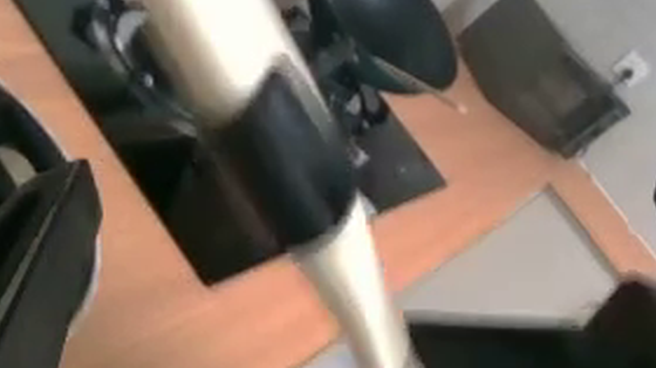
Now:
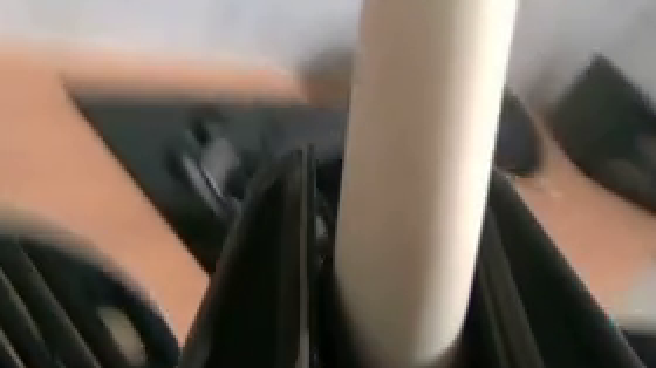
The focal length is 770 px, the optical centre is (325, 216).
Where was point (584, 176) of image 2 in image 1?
[487, 102]
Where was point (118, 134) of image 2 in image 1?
out of view
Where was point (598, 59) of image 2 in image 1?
out of view
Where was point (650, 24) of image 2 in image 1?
out of view
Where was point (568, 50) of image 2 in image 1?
out of view
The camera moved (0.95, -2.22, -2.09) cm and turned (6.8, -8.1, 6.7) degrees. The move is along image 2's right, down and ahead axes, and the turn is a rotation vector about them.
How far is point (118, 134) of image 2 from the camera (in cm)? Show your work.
Same point in image 1: out of view, so can't triangulate
Depth ≈ 69.6 cm
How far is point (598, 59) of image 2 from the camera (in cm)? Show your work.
Same point in image 1: out of view, so can't triangulate
Depth ≈ 171.5 cm
